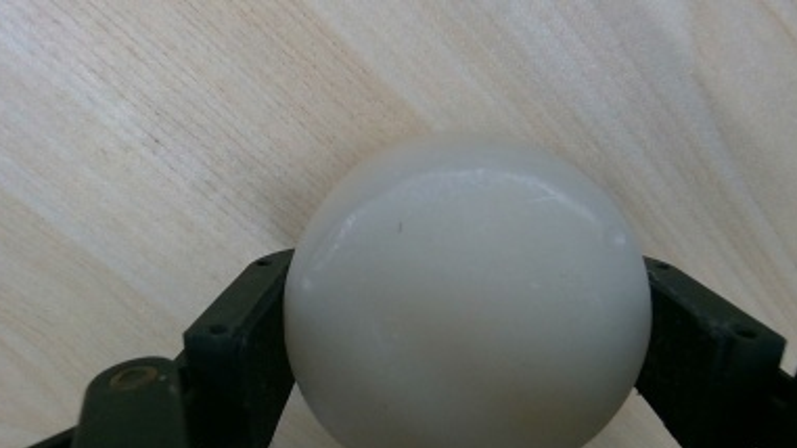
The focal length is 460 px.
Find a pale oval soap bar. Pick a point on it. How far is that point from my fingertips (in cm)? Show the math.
Where the fingertips would meet: at (451, 285), depth ≈ 11.2 cm
Pale oval soap bar: at (467, 300), depth ≈ 7.3 cm
Forward = object depth - fingertip depth = 7.3 - 11.2 = -3.9 cm
Right of the fingertips ≈ 0.0 cm
Down from the fingertips ≈ 0.0 cm
Straight-line distance = √(forward² + right² + down²) = √((-3.9)² + 0.0² + 0.0²) = 3.9 cm
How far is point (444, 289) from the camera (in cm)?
7.3
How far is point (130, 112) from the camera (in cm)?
10.5
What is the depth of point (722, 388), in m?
0.069
